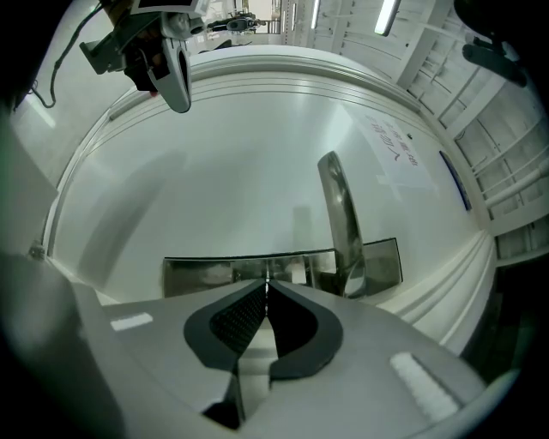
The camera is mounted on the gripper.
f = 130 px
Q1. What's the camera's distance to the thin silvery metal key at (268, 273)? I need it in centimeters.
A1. 14 centimeters or so.

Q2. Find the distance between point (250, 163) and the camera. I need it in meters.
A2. It's roughly 0.19 meters from the lens.

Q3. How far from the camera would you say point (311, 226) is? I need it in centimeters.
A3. I'd say 16 centimeters.

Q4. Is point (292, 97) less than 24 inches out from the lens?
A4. yes

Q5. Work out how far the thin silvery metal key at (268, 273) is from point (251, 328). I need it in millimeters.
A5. Estimated: 65 millimeters.

